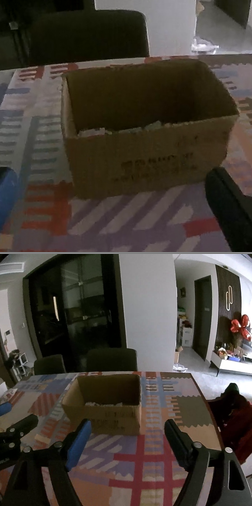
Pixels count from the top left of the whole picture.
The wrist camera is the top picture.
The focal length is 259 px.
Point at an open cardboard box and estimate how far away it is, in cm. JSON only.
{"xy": [148, 146], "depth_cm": 31.7}
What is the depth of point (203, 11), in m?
3.13
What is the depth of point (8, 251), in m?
0.32
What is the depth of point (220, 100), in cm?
36.6
